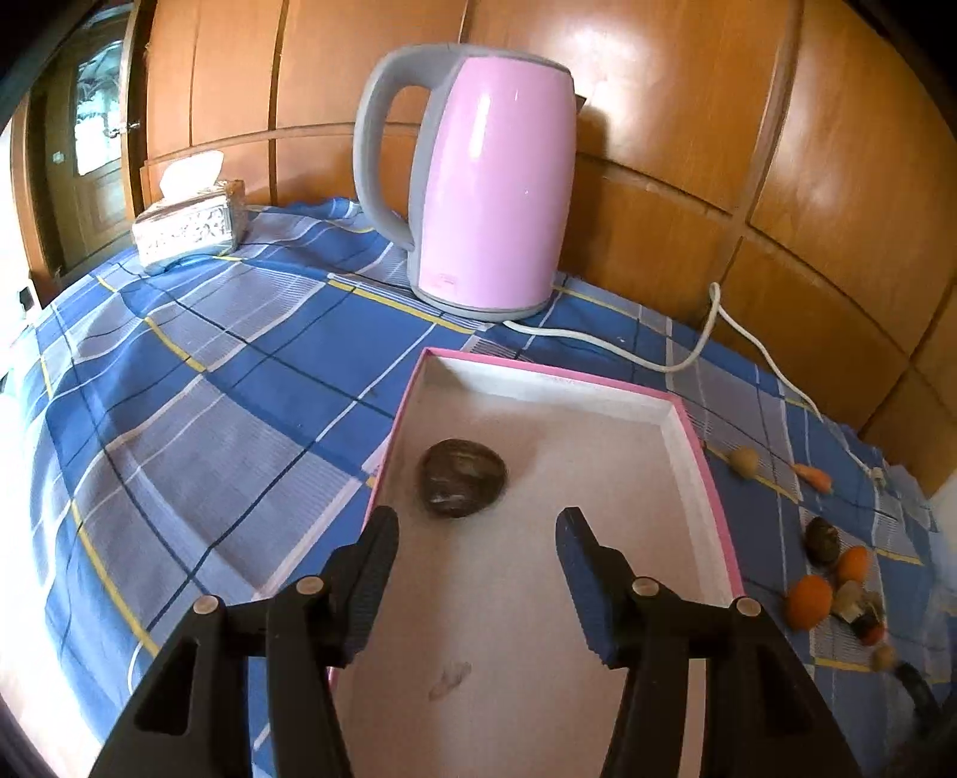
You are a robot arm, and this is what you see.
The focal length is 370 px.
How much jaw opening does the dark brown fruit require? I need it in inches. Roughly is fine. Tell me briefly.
Looks like 2 in.
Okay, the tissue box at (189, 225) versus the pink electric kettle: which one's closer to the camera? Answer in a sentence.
That would be the pink electric kettle.
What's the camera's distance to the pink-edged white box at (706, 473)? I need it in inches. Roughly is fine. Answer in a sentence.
The depth is 8 in.
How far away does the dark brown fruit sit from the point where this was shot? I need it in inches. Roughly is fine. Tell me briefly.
Roughly 7 in.
